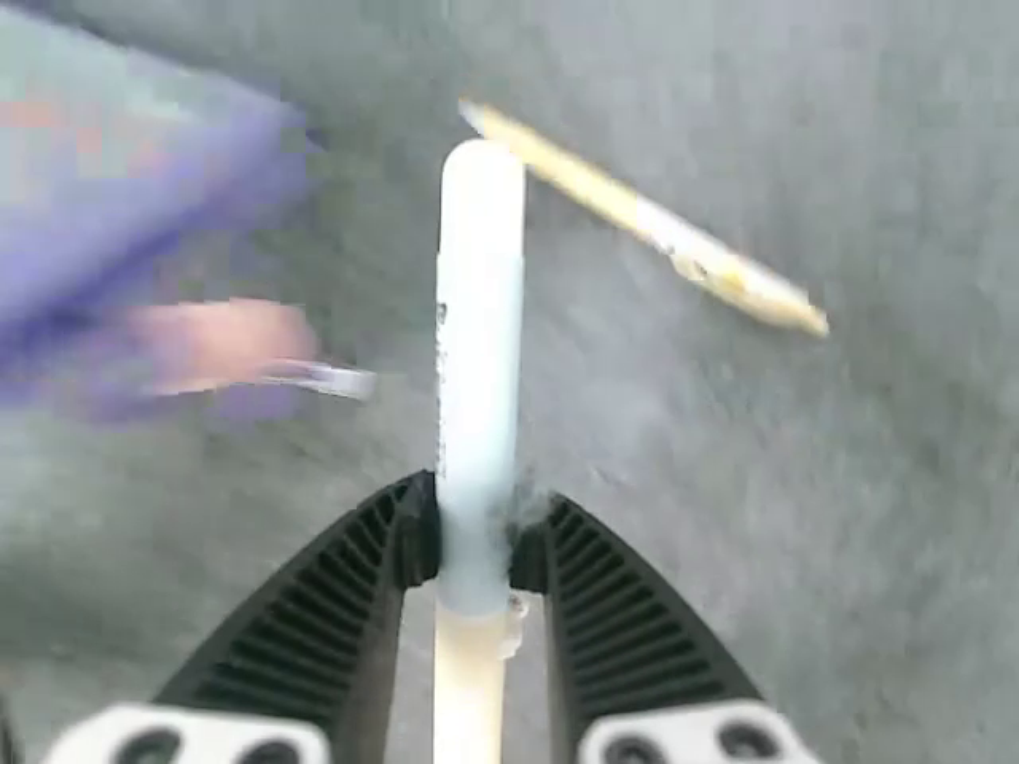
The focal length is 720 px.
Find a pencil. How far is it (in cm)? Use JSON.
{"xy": [653, 225], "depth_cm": 25.7}
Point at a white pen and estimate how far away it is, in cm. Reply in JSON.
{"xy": [480, 319], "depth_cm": 12.0}
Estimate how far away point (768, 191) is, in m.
0.262
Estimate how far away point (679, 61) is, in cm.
25.8
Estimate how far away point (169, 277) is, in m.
0.261
